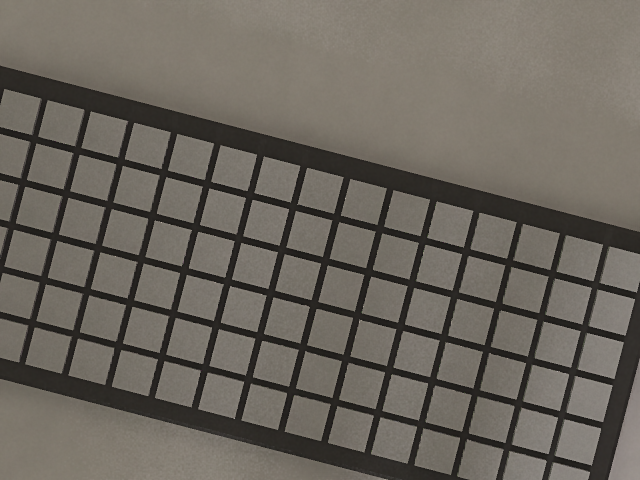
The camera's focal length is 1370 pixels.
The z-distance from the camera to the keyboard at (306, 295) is 58 cm.
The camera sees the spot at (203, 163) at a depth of 58 cm.
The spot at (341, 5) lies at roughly 60 cm from the camera.
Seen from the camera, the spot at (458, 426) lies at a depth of 58 cm.
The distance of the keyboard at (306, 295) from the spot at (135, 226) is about 8 cm.
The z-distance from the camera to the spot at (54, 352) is 58 cm.
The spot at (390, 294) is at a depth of 58 cm.
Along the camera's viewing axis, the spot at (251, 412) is 58 cm out.
